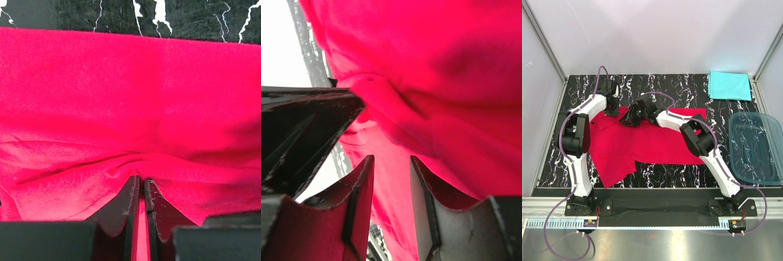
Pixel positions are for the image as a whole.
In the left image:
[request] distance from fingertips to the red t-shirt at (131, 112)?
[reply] roughly 0.044m
